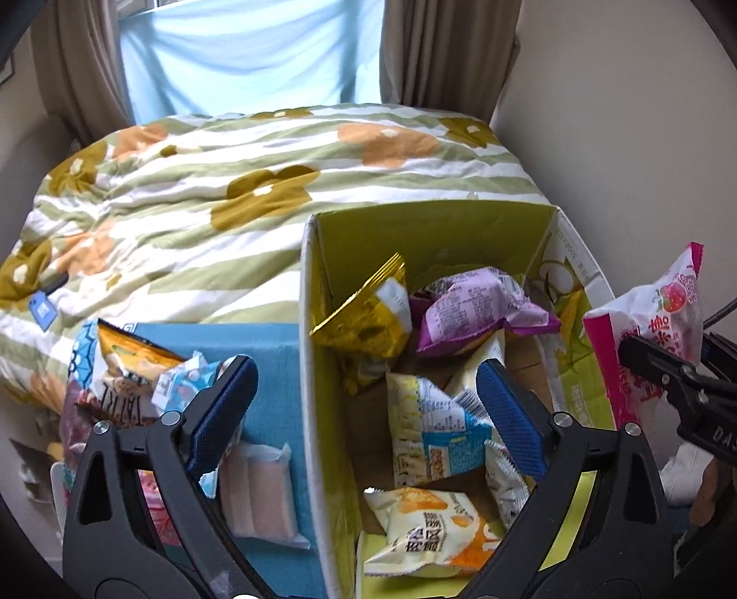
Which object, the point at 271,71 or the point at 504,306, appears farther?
the point at 271,71

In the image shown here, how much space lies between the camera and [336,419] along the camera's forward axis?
0.183 meters

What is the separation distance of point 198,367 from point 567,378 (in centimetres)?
33.1

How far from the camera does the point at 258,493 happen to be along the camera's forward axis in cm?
16.8

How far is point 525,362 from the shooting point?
0.264m

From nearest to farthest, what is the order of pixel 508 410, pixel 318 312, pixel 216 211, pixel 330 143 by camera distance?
pixel 508 410 < pixel 318 312 < pixel 216 211 < pixel 330 143

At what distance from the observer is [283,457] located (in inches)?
7.74

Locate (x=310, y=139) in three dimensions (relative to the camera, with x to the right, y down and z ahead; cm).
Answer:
(-16.3, -40.3, 71.7)

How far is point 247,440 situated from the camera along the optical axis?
0.695ft

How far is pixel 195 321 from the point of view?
1.462ft

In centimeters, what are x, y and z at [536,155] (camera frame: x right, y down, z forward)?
(60.9, -46.2, 82.6)

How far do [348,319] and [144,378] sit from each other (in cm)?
20.2

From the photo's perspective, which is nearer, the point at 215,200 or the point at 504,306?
the point at 504,306

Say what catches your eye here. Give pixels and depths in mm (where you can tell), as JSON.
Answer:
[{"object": "box", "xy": [322, 368]}, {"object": "bedspread", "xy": [193, 194], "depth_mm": 622}]

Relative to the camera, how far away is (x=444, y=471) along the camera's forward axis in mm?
169

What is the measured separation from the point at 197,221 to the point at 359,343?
601 millimetres

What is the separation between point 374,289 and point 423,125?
2.963ft

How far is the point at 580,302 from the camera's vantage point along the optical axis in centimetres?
21.1
